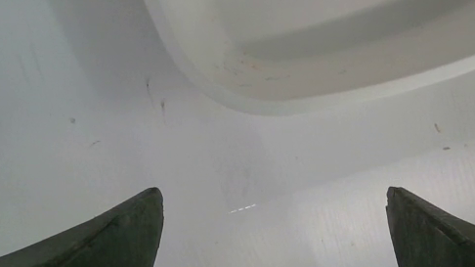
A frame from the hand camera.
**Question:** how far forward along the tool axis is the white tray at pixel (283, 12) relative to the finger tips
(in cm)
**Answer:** about 16.5 centimetres

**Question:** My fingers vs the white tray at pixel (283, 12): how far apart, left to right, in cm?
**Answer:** right 0.6 centimetres

